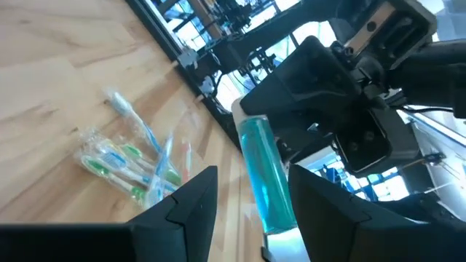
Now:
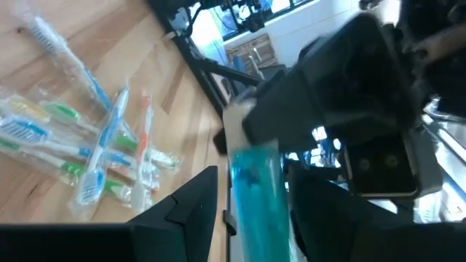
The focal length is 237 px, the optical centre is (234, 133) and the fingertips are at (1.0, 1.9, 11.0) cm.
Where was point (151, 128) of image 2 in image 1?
[190, 167]
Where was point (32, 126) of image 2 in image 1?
[118, 156]
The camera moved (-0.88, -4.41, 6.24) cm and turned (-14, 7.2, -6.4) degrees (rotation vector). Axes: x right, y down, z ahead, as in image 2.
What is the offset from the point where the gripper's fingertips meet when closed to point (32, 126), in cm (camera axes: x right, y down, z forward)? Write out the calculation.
Same point in image 1: (118, 156)
Lens distortion: small
With the camera's turn undone = (118, 156) rotated by (14, -7.2, 6.4) degrees = (78, 81)
Disparity in x = 78 − 32 = 46 px
Pixels from centre = 78 − 234 = -156 px
Depth = (focal length × move right − pixels from centre × move ahead) ÷ disparity = (237 × (-0.88) − (-156) × 6.24) ÷ 46 = (-208.56 − (-973.44)) ÷ 46 = 764.88 ÷ 46 = 16.6 cm
Right of the camera ≈ -14.4 cm
Down from the camera ≈ -0.5 cm
Offset = (right, down, depth) − fingertips = (-14.4, -0.5, 16.6) − (1.0, 1.9, 11.0) = (-15.4, -2.4, 5.6) cm
Between the fingers? no
